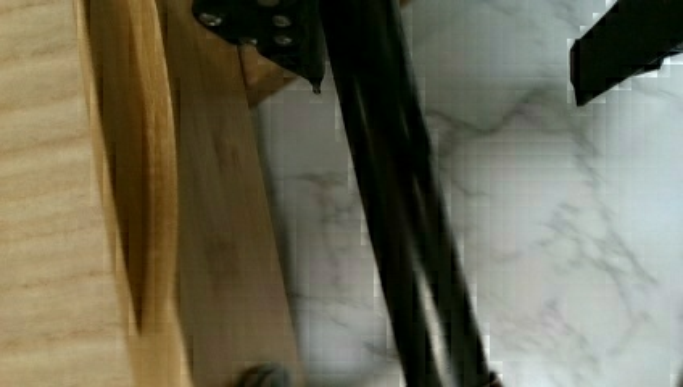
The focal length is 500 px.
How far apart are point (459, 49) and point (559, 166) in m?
0.067

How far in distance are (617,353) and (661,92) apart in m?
0.109

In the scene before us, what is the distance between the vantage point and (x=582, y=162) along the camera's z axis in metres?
0.210

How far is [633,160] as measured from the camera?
0.208 meters

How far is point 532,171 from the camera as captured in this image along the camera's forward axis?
0.693 ft

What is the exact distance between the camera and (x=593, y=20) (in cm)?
21.5

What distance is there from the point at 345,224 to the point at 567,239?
93 millimetres

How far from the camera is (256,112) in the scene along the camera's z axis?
0.227 meters

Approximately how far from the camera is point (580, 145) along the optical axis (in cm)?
21.0

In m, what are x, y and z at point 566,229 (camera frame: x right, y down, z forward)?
(0.090, 0.017, 0.207)

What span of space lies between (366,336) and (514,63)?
134 mm

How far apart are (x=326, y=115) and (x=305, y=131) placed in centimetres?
1.2

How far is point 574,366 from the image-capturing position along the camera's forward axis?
0.660 ft

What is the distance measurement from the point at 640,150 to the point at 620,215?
1.11 inches

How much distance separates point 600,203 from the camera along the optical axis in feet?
0.679

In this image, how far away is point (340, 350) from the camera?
0.212 meters

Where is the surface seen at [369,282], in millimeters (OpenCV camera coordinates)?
(9, 41, 214)

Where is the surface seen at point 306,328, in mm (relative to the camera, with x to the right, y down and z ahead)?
(-18, 60, 214)
